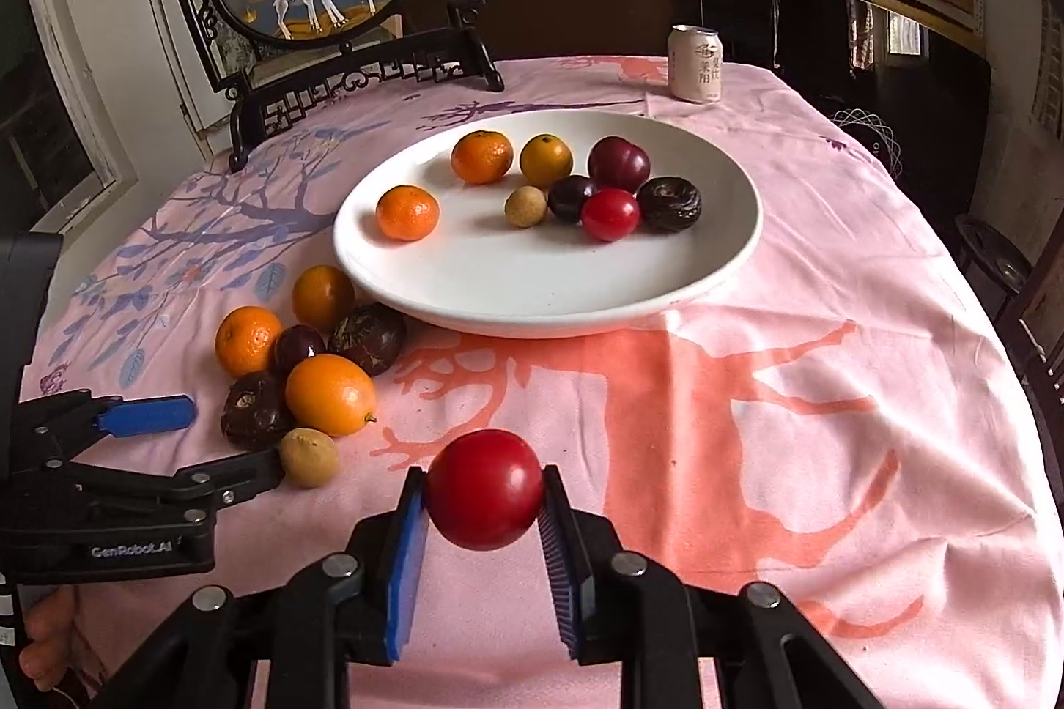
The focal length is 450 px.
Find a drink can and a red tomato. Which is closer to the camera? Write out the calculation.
Drink can: at (694, 47), depth ~ 36.0 cm
Red tomato: at (482, 494), depth ~ 10.2 cm
Comparison: 10.2 < 36.0
Closer to the camera: red tomato
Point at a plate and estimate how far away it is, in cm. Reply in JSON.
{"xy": [478, 276], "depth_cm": 24.1}
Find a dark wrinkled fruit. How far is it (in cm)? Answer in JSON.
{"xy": [372, 335], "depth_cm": 20.3}
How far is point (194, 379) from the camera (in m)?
0.237
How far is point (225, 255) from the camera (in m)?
0.334
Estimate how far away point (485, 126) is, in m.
0.331
